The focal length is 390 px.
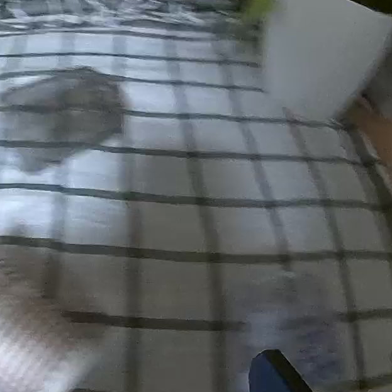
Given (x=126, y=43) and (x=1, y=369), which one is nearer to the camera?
(x=1, y=369)

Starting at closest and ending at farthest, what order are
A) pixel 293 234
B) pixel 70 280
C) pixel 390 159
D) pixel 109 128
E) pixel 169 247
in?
pixel 70 280
pixel 169 247
pixel 293 234
pixel 109 128
pixel 390 159

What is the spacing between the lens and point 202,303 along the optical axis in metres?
0.260

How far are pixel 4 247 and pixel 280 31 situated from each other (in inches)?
12.88

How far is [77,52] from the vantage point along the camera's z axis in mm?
419

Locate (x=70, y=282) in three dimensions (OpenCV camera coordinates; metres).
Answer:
(-0.084, 0.059, 0.247)

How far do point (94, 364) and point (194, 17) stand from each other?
44.1cm

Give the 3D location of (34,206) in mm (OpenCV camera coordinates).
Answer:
(-123, 6, 278)

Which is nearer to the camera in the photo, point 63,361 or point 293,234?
point 63,361

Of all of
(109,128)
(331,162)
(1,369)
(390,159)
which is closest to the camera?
(1,369)

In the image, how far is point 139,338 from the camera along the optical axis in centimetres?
23.5

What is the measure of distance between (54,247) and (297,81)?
295 millimetres

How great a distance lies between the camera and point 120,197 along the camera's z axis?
30.1 centimetres

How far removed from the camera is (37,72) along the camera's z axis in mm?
386

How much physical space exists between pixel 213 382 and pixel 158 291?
7.3cm

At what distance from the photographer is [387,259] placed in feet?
1.057

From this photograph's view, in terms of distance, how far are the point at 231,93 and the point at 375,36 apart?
0.568 ft

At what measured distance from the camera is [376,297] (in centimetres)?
29.5

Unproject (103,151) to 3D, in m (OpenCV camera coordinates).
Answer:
(-0.079, -0.039, 0.328)

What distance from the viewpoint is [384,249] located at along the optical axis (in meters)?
0.329

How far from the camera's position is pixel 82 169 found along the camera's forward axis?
31.1cm

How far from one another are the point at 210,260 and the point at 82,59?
0.904ft
